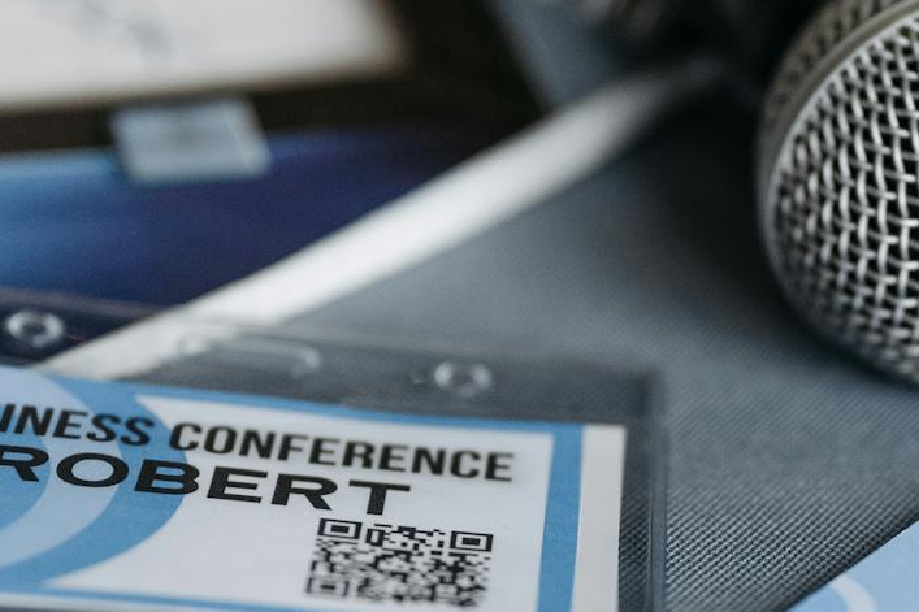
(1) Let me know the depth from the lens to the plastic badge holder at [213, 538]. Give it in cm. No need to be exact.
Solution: 36 centimeters
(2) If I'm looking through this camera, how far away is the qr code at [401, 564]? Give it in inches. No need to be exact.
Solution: 14 inches
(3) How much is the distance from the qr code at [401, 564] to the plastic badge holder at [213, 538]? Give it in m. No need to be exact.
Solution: 0.02 meters
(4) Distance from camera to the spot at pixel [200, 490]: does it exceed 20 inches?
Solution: no
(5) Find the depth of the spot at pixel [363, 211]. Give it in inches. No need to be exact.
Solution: 17 inches
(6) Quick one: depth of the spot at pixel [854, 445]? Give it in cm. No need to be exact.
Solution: 39 centimeters
